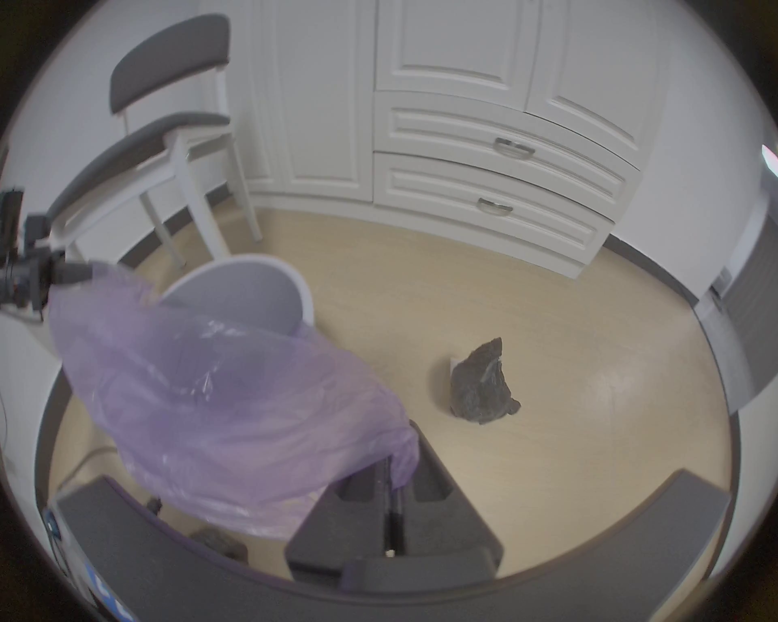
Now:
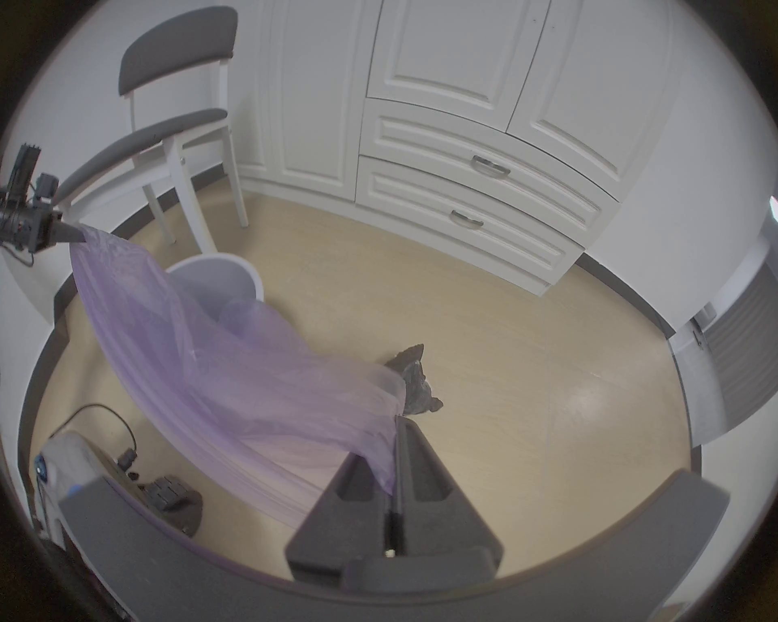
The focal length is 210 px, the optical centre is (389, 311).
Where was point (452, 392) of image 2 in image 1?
[515, 389]
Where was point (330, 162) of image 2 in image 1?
[343, 163]
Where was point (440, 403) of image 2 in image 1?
[518, 404]
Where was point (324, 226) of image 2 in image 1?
[344, 231]
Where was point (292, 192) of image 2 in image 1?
[304, 201]
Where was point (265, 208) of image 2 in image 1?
[277, 221]
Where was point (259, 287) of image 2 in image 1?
[304, 290]
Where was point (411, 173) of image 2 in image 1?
[432, 163]
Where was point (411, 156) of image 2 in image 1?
[430, 146]
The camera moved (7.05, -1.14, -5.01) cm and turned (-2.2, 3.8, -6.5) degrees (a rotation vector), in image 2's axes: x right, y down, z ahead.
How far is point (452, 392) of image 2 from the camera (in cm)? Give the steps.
Match in image 1: (515, 389)
Lens distortion: too large to triangulate
Depth: about 44.9 cm
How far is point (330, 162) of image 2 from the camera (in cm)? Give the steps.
Match in image 1: (343, 163)
Lens distortion: too large to triangulate
Depth: about 63.1 cm
